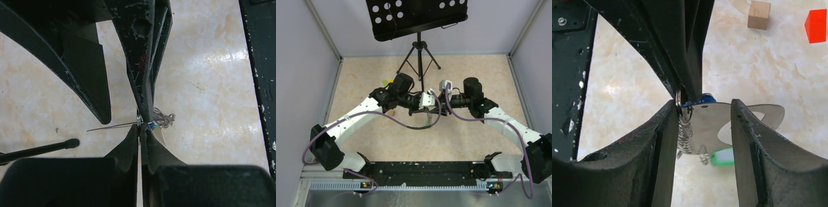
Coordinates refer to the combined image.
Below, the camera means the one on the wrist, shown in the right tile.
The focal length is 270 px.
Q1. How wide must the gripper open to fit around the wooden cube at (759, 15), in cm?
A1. Something like 3.0 cm.

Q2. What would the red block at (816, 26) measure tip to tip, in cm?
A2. Around 4.9 cm, longest side.

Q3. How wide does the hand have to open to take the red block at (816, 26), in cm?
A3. It measures about 3.0 cm.

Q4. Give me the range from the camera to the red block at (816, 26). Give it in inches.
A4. 15.4 in from the camera.

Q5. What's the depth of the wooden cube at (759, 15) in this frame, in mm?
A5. Roughly 392 mm.

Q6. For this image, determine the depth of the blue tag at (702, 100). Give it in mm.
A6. Around 157 mm.

